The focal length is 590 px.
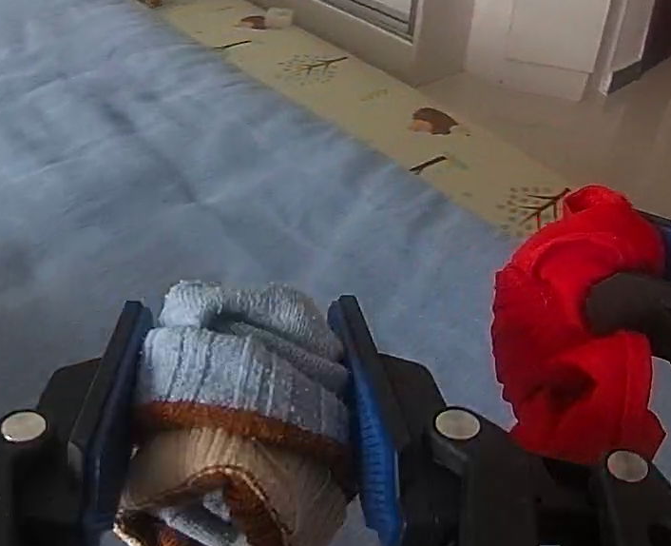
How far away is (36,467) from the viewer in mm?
72

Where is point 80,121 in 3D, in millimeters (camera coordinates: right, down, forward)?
(-174, -102, 365)

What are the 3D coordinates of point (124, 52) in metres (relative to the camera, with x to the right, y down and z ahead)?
(-0.181, -0.189, 0.457)

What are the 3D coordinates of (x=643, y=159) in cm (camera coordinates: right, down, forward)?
(85.0, -26.7, 141.8)

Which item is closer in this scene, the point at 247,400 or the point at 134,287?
the point at 247,400

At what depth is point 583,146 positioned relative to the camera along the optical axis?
4.663 feet

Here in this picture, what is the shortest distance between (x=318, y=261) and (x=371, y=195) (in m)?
0.065

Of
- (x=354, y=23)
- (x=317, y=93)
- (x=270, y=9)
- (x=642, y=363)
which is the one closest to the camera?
(x=642, y=363)

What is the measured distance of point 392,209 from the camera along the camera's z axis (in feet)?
1.063

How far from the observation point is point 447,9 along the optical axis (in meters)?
1.462

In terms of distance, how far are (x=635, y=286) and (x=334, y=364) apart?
0.073 metres

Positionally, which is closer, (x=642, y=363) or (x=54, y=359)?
(x=642, y=363)

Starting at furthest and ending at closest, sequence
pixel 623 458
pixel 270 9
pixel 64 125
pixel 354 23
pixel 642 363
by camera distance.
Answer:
pixel 270 9 > pixel 354 23 > pixel 64 125 > pixel 642 363 > pixel 623 458

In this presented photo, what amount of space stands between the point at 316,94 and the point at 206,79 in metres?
1.065

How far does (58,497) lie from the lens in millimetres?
69

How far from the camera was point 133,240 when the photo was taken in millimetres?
288

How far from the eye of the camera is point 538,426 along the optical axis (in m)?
0.116

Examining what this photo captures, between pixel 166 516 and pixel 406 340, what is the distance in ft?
0.578

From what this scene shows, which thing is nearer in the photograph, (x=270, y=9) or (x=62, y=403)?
(x=62, y=403)

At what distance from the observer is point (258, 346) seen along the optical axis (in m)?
0.097

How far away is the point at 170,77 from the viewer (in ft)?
1.405

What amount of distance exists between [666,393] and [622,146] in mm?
1420

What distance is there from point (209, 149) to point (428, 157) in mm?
1001
